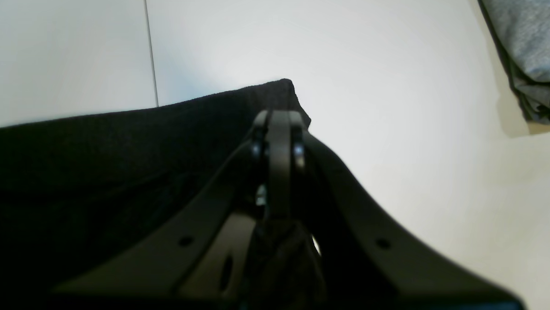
nearer to lens (the spot at pixel column 405, row 282 / the spot at pixel column 463, row 195): the spot at pixel column 405, row 282
sensor-to-spot at pixel column 415, row 106 distance: 0.22 m
camera-to-spot at pixel column 154, row 40 distance: 0.22 m
the spot at pixel column 494, row 261 depth estimate: 0.20 m
the spot at pixel column 492, row 139 distance to camera: 0.22 m
Euclidean distance the spot at pixel column 492, row 139 to the spot at pixel column 463, row 195: 0.06 m
depth of the spot at pixel column 163, row 162: 0.20 m
